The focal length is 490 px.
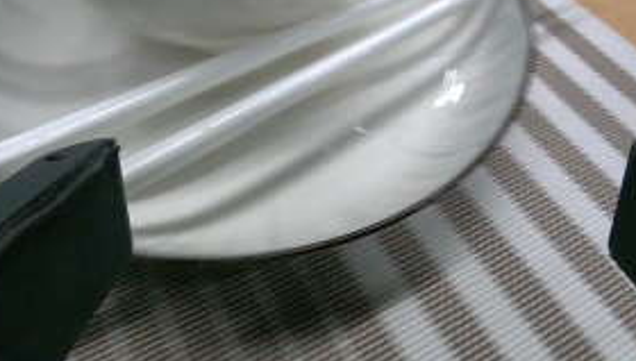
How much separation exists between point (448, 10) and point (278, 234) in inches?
4.22

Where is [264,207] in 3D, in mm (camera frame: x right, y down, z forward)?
(-15, 8, 140)

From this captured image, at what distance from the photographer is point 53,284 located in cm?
6.8

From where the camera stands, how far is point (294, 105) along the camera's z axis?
0.540ft

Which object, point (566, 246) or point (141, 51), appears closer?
point (566, 246)

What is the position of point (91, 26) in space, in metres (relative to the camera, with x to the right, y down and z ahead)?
(-0.083, -0.057, 0.181)

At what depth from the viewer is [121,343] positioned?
0.422 feet

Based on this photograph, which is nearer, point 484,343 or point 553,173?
point 484,343

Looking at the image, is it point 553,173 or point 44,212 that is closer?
point 44,212

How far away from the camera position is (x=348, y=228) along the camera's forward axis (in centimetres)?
11.9

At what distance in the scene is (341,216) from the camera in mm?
132

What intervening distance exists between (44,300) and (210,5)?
0.275ft

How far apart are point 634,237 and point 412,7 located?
5.15 inches

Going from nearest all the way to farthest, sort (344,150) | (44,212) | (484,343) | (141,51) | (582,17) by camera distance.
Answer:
(44,212), (484,343), (344,150), (141,51), (582,17)

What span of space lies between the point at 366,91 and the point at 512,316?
84 millimetres

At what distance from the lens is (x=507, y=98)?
134mm

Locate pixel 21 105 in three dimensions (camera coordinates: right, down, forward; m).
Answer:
(-0.090, -0.023, 0.152)

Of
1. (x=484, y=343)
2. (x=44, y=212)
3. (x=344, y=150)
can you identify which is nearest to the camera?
(x=44, y=212)

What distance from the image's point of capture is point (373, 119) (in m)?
0.160

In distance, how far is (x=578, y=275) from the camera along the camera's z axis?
0.138 meters

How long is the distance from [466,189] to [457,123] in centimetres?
2.1

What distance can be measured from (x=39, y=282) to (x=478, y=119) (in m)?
0.116

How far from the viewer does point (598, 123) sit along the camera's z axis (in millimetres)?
169
